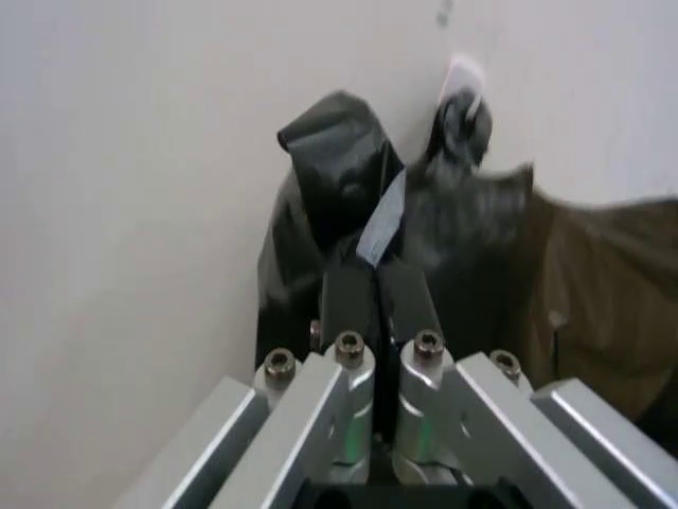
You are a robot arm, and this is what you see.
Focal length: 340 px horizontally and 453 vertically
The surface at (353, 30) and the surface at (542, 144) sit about 0.295 m from each other.
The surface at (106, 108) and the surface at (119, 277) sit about 0.138 m from each other.
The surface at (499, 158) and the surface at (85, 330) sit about 0.543 m from each other.
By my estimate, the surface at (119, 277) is 0.385 m from the camera.
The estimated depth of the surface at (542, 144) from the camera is 0.474 m.
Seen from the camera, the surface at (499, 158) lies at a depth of 0.464 m.
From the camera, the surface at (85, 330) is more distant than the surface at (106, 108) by 0.059 m.
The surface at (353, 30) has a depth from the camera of 0.371 m.
